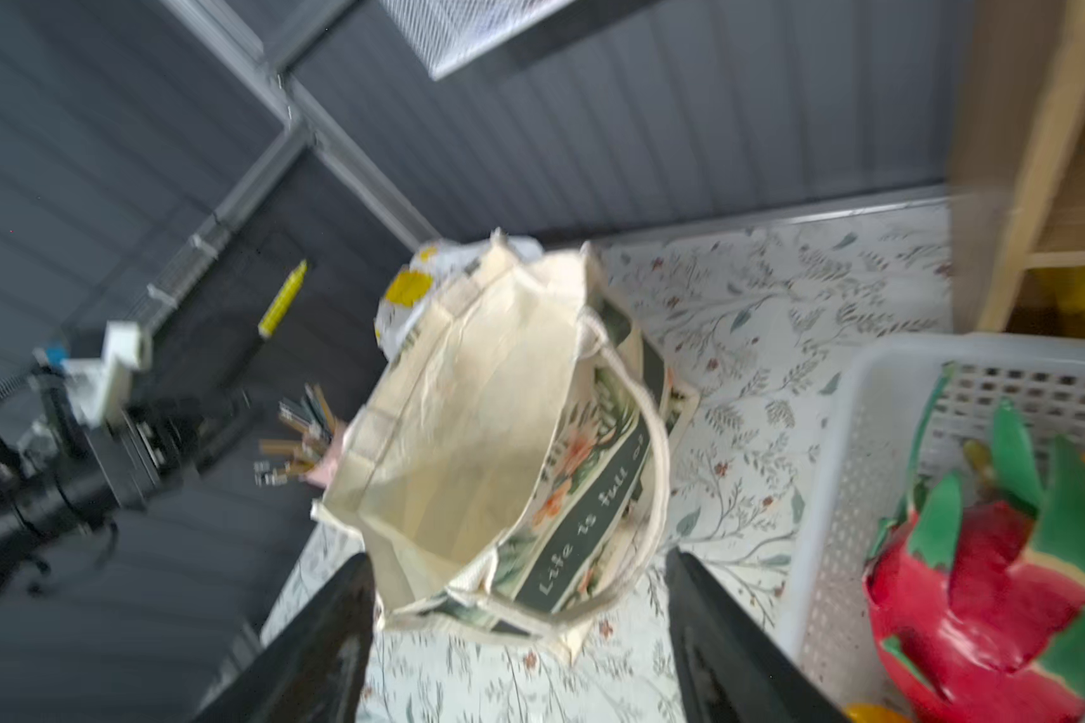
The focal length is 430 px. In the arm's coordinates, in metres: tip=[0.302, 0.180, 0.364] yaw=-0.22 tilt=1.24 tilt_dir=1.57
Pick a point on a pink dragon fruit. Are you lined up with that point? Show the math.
Pink dragon fruit: pixel (980, 575)
Where the gripper would land, going straight down: (767, 676)
Error right in the image: about 0.131 m
Error up in the image: about 0.030 m
Image right, in the arm's axes = (cos(yaw), sin(yaw)) = (cos(-0.22), sin(-0.22)) = (0.976, -0.218)
Image up, in the arm's axes = (-sin(yaw), cos(yaw)) = (0.218, 0.976)
Move = error right * image right + error up * image up = 0.131 * (0.976, -0.218) + 0.030 * (0.218, 0.976) = (0.134, 0.001) m
New position = tip + move = (0.302, 0.180) + (0.134, 0.001) = (0.436, 0.181) m
Distance to move = sqrt(0.134^2 + 0.001^2) = 0.134 m
Lined up (within 0.02 m)? 0.134 >= 0.02, so no
